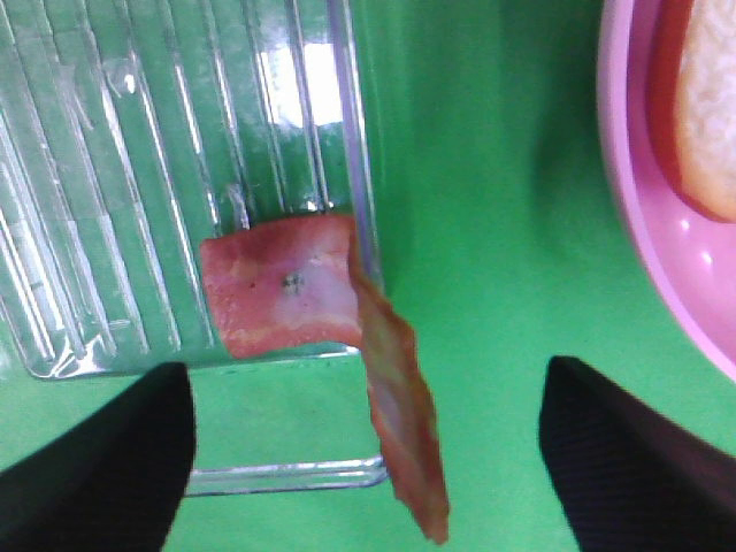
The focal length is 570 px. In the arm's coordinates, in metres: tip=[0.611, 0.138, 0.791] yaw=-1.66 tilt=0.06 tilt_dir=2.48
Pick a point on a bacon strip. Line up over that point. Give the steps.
Bacon strip: pixel (289, 289)
Going straight down, the gripper lands at: (369, 276)
Offset right in the image ~ -0.025 m
Offset up in the image ~ -0.003 m
Image right, in the arm's axes = (cos(yaw), sin(yaw)) = (cos(-1.66), sin(-1.66)) = (-0.089, -0.996)
Image up, in the arm's axes = (-sin(yaw), cos(yaw)) = (0.996, -0.089)
Move = offset right * image right + offset up * image up = -0.025 * (-0.089, -0.996) + (-0.003) * (0.996, -0.089) = (-0.001, 0.025) m
New position = tip + move = (0.611, 0.138) + (-0.001, 0.025) = (0.610, 0.163) m
Length of the move = sqrt((-0.001)**2 + 0.025**2) = 0.025 m
Already lined up (within 0.02 m)? 0.025 >= 0.02, so no
